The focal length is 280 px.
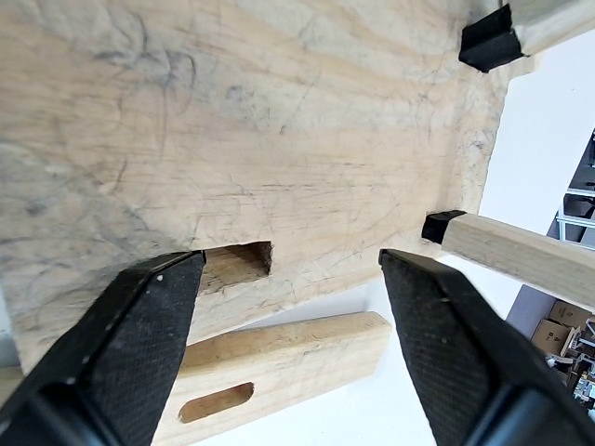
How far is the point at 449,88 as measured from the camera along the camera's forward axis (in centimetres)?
13.2

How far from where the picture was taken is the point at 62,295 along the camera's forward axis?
0.076 m

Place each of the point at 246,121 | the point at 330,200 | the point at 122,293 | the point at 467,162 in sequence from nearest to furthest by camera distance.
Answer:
1. the point at 122,293
2. the point at 246,121
3. the point at 330,200
4. the point at 467,162

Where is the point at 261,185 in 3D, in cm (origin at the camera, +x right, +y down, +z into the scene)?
(-1.1, -1.9, 9.5)

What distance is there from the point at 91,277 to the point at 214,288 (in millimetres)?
35

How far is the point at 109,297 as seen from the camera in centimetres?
6.4

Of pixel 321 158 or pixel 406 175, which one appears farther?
pixel 406 175

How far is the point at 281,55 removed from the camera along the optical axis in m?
0.086

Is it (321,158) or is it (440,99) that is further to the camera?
(440,99)

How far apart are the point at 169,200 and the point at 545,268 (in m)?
0.170

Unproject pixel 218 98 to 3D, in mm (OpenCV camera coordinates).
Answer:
(-22, -41, 81)

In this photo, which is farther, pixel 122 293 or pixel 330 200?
pixel 330 200

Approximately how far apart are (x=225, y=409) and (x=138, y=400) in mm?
78

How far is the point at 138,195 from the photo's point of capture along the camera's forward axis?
7.8cm

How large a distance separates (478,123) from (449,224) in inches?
2.23

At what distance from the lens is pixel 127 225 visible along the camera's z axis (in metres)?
0.079

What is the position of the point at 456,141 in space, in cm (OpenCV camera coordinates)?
(8.4, -5.2, 14.8)

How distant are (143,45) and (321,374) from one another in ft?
0.521

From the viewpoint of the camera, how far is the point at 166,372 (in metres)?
0.074

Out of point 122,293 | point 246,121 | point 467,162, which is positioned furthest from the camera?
point 467,162

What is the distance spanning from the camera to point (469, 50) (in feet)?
0.428

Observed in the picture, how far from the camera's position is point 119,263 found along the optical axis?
8.1 cm

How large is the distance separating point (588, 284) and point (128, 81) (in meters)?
0.195
